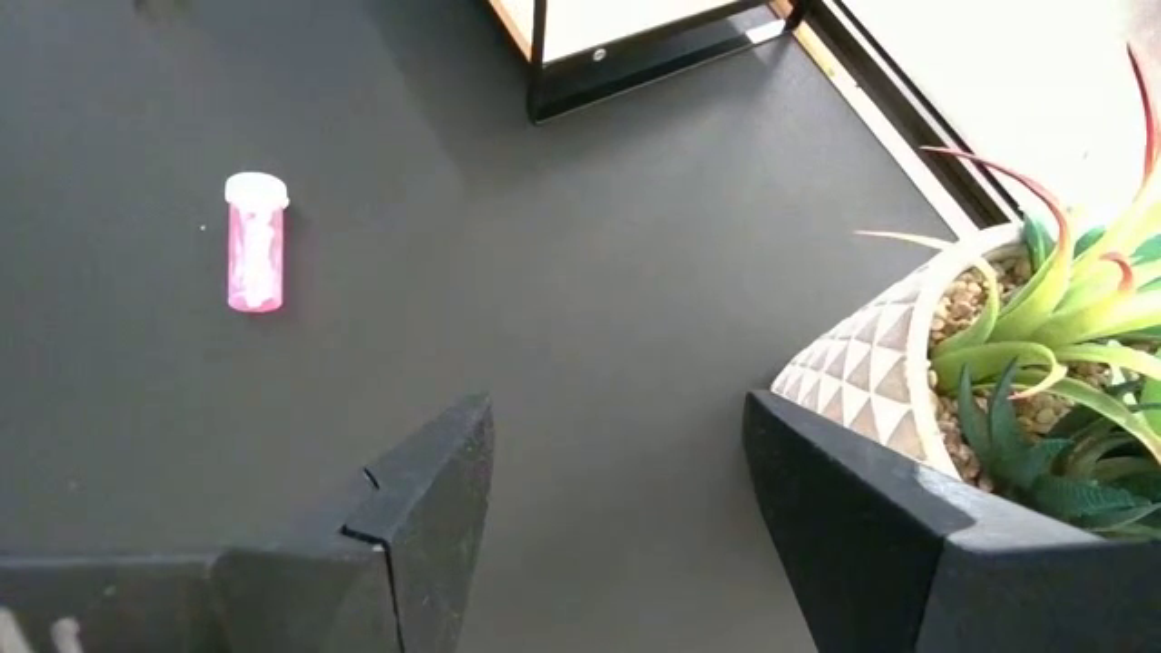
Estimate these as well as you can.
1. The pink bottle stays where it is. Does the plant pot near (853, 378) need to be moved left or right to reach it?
left
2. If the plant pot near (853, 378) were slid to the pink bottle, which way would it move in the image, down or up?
up
